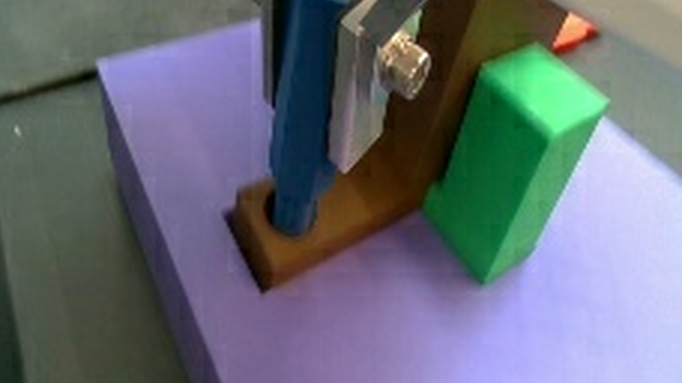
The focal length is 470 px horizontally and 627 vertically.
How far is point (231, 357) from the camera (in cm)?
15.0
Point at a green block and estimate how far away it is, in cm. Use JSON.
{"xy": [527, 121], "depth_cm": 14.7}
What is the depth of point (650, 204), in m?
0.21
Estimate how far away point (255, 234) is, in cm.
16.7
